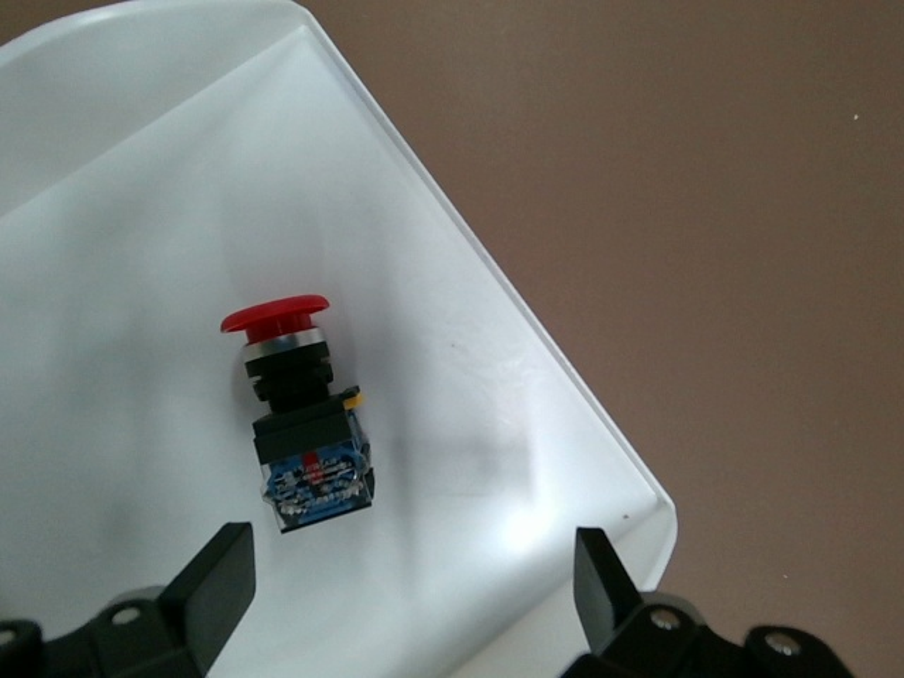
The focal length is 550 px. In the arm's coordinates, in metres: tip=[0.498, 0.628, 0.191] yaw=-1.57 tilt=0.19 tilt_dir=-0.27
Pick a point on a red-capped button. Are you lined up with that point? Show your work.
Red-capped button: pixel (284, 317)
Where the gripper would land: (420, 497)
Gap right in the picture ≈ -0.046 m
Gap up in the picture ≈ 0.071 m
Picture right, in the arm's axes = (cos(yaw), sin(yaw)) = (cos(-1.57), sin(-1.57)) = (0.001, -1.000)
Picture up, in the arm's axes = (-sin(yaw), cos(yaw)) = (1.000, 0.001)
Move = gap right × picture right + gap up × picture up = -0.046 × (0.001, -1.000) + 0.071 × (1.000, 0.001) = (0.071, 0.046) m
Goal = tip + move = (0.498, 0.628) + (0.071, 0.046) = (0.569, 0.674) m
Distance to move = √(0.071² + 0.046²) = 0.085 m
Lined up (within 0.02 m)? 0.085 ≥ 0.02, so no
